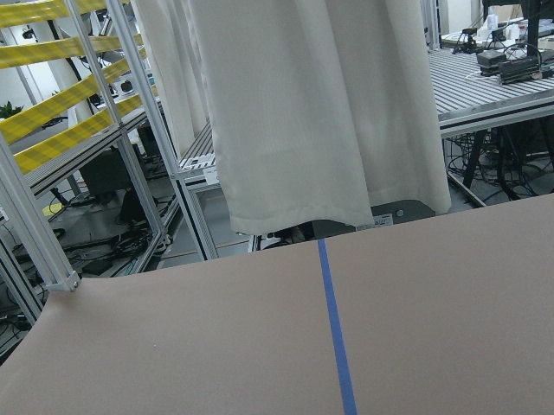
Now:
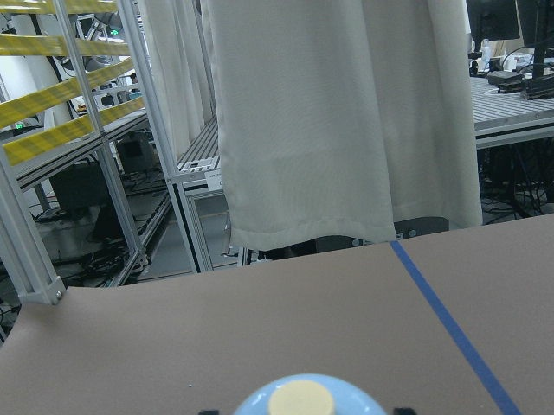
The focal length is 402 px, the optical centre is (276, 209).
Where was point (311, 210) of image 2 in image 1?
[298, 198]
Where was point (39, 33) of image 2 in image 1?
[56, 37]
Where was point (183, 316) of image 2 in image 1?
[160, 300]
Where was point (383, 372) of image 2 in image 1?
[278, 337]
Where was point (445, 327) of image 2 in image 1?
[329, 307]
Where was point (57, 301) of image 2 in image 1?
[74, 289]
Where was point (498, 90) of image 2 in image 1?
[480, 72]
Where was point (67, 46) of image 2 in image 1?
[83, 46]
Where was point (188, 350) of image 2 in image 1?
[159, 324]
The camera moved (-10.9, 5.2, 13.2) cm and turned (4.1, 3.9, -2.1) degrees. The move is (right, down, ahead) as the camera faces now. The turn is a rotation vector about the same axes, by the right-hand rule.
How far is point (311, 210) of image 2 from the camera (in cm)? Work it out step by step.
Same point in image 1: (298, 198)
Lens distortion: small
With the camera's turn undone = (298, 198) rotated by (-4.1, -3.9, 2.1) degrees = (270, 227)
Disparity in x = 270 − 311 = -41 px
Pixels from centre = 270 − 276 = -6 px
Depth = (focal length × move right − pixels from centre × move ahead) ÷ disparity = (402 × (-10.9) − (-6) × 13.2) ÷ (-41) = (-4381.8 − (-79.2)) ÷ (-41) = -4302.6 ÷ (-41) = 104.9 cm
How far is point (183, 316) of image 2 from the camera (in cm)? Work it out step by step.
Same point in image 1: (160, 300)
Lens distortion: small
With the camera's turn undone = (160, 300) rotated by (-4.1, -3.9, 2.1) degrees = (123, 328)
Disparity in x = 123 − 183 = -60 px
Pixels from centre = 123 − 276 = -153 px
Depth = (focal length × move right − pixels from centre × move ahead) ÷ disparity = (402 × (-10.9) − (-153) × 13.2) ÷ (-60) = (-4381.8 − (-2019.6)) ÷ (-60) = -2362.2 ÷ (-60) = 39.4 cm
